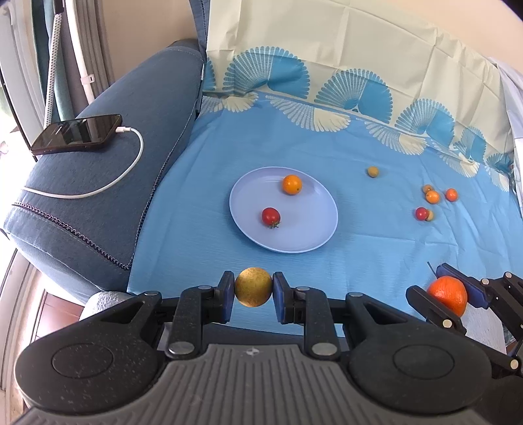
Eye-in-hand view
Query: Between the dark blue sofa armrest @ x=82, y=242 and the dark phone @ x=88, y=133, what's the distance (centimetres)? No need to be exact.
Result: Around 17 cm.
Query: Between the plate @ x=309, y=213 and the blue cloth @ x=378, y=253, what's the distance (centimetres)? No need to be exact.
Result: Around 15 cm.
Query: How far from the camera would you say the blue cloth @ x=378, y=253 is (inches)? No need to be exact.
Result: Around 16 in.
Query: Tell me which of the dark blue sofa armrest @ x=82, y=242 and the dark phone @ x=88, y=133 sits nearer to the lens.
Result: The dark blue sofa armrest.
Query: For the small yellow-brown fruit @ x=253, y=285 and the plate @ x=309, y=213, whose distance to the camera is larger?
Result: The plate.
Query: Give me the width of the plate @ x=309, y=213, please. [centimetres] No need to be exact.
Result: Around 20 cm.
